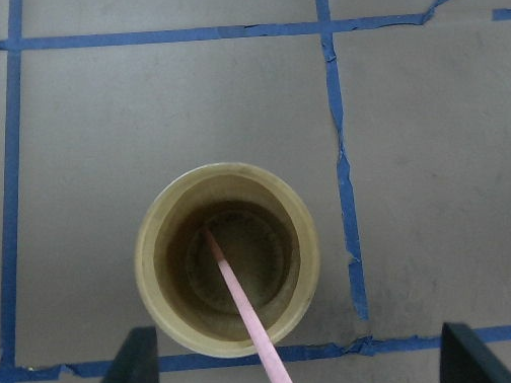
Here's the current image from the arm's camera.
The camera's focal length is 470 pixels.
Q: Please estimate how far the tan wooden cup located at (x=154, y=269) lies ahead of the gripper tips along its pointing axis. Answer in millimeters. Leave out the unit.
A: 55
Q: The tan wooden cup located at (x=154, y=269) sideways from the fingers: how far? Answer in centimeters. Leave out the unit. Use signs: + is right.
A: -6.1
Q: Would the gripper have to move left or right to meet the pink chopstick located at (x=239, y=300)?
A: left
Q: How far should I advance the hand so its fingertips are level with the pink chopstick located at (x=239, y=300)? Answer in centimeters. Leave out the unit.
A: 6.3
